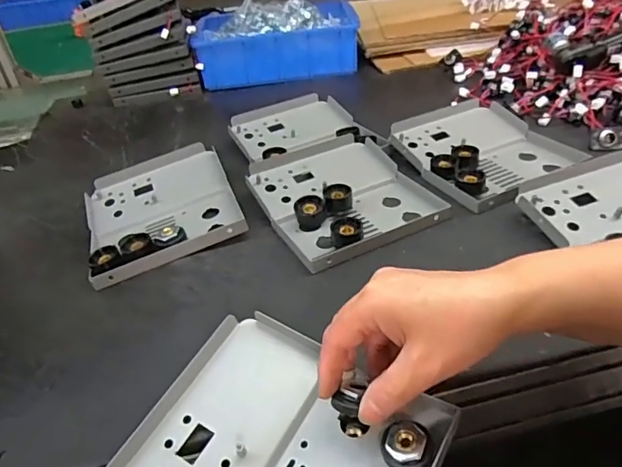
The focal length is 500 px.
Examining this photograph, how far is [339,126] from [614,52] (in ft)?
1.255

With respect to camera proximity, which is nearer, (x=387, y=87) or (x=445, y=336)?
(x=445, y=336)

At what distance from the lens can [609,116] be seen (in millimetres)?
620

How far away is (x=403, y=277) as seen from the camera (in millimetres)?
280

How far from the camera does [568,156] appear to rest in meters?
0.561

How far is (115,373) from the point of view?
15.17 inches

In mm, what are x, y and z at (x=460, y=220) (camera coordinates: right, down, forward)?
(146, -13, 490)

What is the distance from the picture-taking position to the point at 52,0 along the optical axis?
201.6cm

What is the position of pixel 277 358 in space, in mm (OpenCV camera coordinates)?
(-24, 88, 353)

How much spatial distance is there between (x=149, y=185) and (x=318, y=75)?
43.0 centimetres

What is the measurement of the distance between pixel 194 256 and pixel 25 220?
0.289m

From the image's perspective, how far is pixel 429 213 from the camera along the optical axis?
50.1 cm

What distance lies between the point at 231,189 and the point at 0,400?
291 mm

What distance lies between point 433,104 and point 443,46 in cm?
15.7

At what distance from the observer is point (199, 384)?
1.128ft

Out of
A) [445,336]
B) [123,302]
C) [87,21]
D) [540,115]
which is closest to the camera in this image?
[445,336]

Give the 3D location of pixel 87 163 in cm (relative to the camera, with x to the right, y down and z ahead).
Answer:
(-32.6, -10.1, 73.1)

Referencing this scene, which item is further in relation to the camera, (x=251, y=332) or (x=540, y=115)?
(x=540, y=115)

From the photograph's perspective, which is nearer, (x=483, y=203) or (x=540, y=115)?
(x=483, y=203)

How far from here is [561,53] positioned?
2.290 ft

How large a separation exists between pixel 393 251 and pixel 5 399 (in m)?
0.336

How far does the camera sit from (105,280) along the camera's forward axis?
1.560ft

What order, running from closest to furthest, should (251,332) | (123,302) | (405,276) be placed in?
1. (405,276)
2. (251,332)
3. (123,302)
